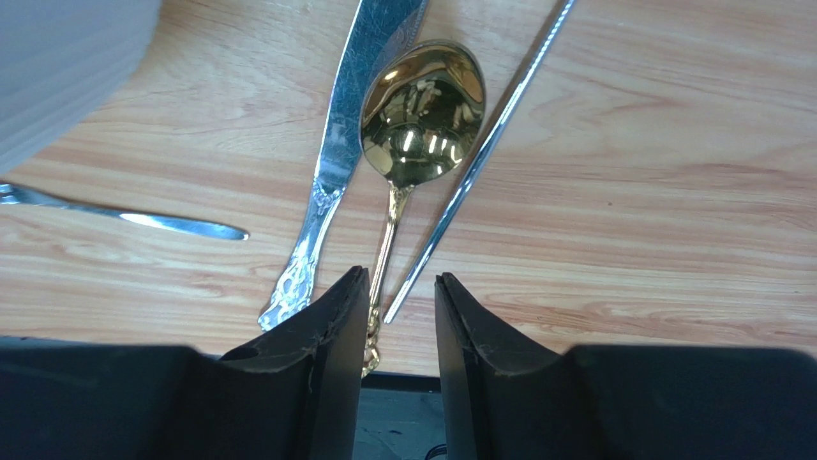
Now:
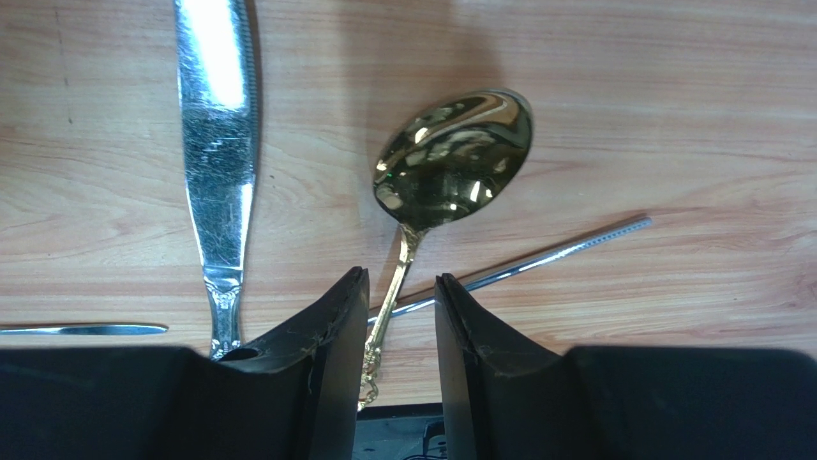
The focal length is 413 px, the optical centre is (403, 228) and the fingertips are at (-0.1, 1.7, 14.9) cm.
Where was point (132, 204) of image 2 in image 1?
[267, 83]
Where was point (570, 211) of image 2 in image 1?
[652, 156]
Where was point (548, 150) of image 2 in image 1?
[646, 82]
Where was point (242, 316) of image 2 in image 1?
[329, 233]
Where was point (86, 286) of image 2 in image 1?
[193, 172]
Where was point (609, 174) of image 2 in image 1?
[698, 117]
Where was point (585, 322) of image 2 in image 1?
[644, 297]
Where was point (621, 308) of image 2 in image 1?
[682, 285]
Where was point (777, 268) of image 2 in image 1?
out of view
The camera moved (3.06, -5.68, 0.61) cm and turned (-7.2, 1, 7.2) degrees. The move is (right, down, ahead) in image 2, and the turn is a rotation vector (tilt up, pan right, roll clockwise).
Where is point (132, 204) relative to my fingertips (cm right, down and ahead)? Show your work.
In image 1: (267, 83)
Lens distortion: small
With the camera's turn undone = (267, 83) rotated by (7.2, -1, -7.2) degrees = (230, 41)
Shift in y = 41 - 204 = -163 px
Pixels from centre = 41 - 228 = -187 px
Depth = (focal length * move down - pixels from centre * move ahead) / shift = (413 * (-5.68) - (-187) * 0.61) / (-163) = (-2345.84 - (-114.07)) / (-163) = -2231.77 / (-163) = 13.7 cm
Right of the camera = (x - centre x) * depth / focal length = (132 - 403) * 13.7 / 413 = -9.0 cm
Down from the camera = (y - centre y) * depth / focal length = (204 - 228) * 13.7 / 413 = -0.8 cm
Offset = (right, down, depth) - fingertips = (-9.0, -0.8, 13.7) - (-0.1, 1.7, 14.9) = (-8.9, -2.5, -1.2) cm
Would the fingertips close on that exact spot? no
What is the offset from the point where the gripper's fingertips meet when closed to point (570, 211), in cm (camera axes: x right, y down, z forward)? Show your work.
In image 1: (652, 156)
Lens distortion: small
With the camera's turn undone = (652, 156) rotated by (7.2, -1, -7.2) degrees = (636, 71)
Shift in y = 71 - 211 = -140 px
Pixels from centre = 71 - 228 = -157 px
Depth = (focal length * move down - pixels from centre * move ahead) / shift = (413 * (-5.68) - (-157) * 0.61) / (-140) = (-2345.84 - (-95.77)) / (-140) = -2250.07 / (-140) = 16.1 cm
Right of the camera = (x - centre x) * depth / focal length = (570 - 403) * 16.1 / 413 = 6.5 cm
Down from the camera = (y - centre y) * depth / focal length = (211 - 228) * 16.1 / 413 = -0.7 cm
Offset = (right, down, depth) - fingertips = (6.5, -0.7, 16.1) - (-0.1, 1.7, 14.9) = (6.6, -2.4, 1.2) cm
Would the fingertips close on that exact spot? no
